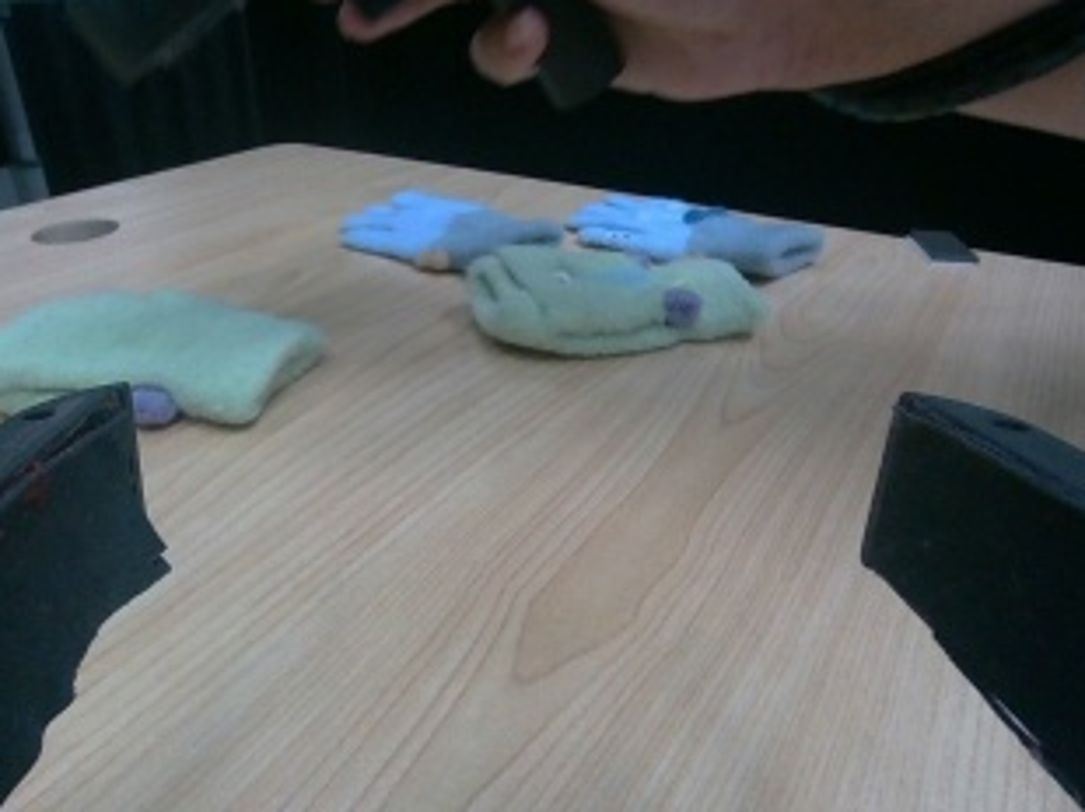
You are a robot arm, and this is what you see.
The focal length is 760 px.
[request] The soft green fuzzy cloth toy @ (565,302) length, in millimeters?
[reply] 119 mm
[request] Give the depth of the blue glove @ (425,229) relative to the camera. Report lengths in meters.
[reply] 0.411 m
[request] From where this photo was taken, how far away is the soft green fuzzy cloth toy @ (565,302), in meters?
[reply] 0.287 m
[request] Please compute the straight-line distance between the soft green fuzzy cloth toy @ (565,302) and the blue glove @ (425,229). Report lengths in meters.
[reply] 0.146 m
